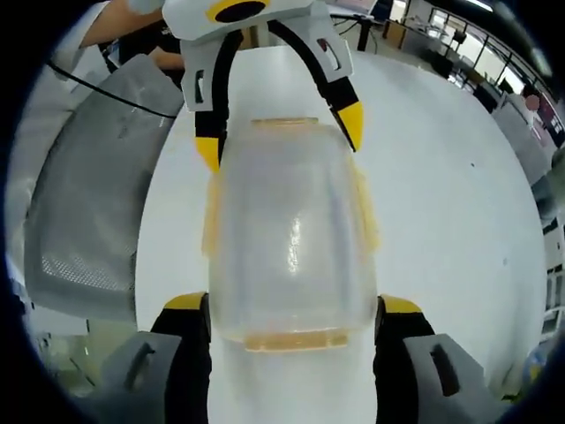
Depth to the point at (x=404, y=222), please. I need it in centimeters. 19.5 centimeters
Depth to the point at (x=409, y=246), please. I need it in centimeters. 18.4 centimeters
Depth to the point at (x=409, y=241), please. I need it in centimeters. 18.6 centimeters
